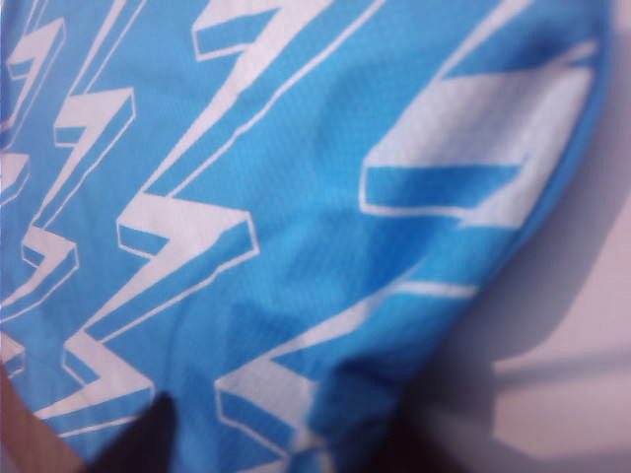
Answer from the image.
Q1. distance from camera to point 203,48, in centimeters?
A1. 13.5 cm.

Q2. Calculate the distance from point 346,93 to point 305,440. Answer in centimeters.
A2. 8.5 cm.

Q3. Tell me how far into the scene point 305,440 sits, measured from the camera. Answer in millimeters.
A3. 112 mm.

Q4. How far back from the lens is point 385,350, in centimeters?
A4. 9.5 cm.

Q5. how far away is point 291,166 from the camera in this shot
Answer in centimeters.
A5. 11.7 cm.

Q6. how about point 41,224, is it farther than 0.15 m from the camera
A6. Yep.

